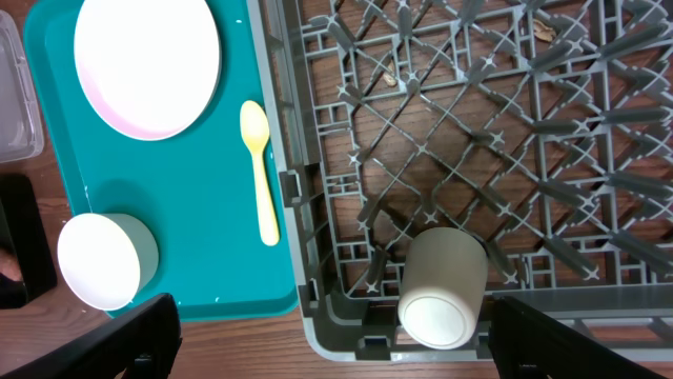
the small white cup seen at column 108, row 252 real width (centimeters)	11.6
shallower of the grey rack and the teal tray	grey rack
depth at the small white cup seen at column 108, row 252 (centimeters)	39.8
